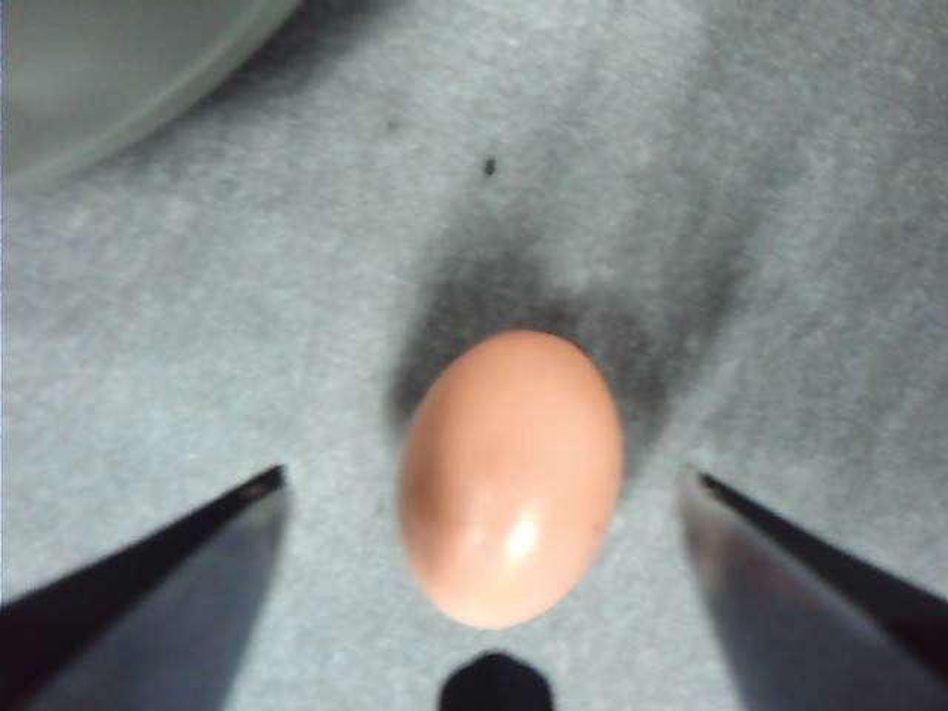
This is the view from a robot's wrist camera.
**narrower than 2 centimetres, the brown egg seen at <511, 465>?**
No.

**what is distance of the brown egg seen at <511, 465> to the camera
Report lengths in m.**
Roughly 0.123 metres.

